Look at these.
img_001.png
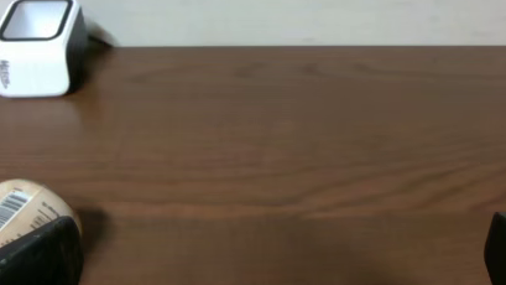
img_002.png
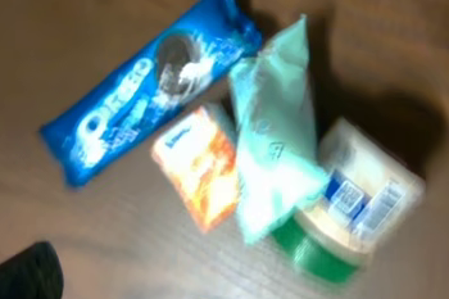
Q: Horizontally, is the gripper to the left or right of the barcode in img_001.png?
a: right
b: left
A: a
